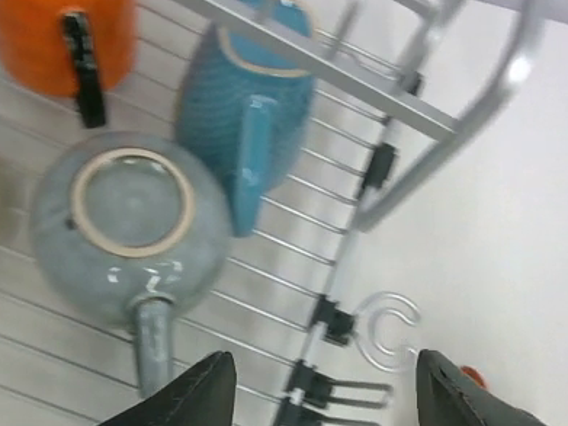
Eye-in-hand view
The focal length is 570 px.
Is the gripper's right side, from the camera's view, the side facing the orange mug near (58,9)?
no

To protect a centred gripper from the orange mug near (58,9), on which side should a bumper pad go, left or right?
left

Measuring distance in pixels from the image's bottom edge, which of the orange mug near (58,9) or the light blue mug near (246,96) is farther?
the orange mug

